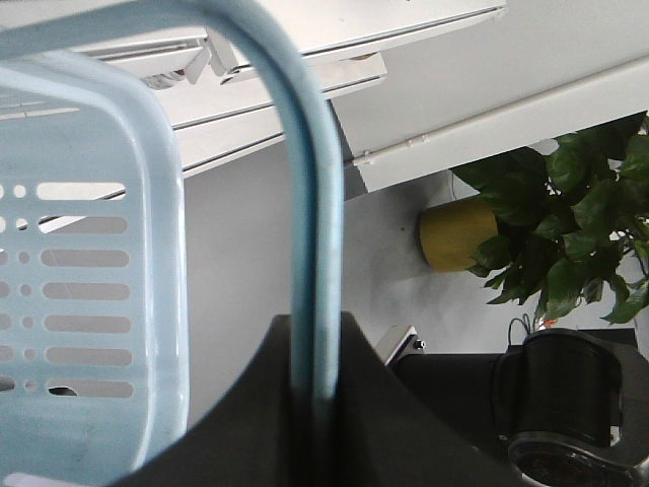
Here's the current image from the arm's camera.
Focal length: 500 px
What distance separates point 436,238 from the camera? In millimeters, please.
Point 436,238 sits about 1730 millimeters away.

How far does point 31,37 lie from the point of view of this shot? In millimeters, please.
129 millimeters or so.

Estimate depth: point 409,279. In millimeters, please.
Around 1734 millimeters.

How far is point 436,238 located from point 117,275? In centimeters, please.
Estimated: 156.0 centimeters.

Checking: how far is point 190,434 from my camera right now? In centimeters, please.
Around 7.3 centimeters.

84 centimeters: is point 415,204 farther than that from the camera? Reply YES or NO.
YES

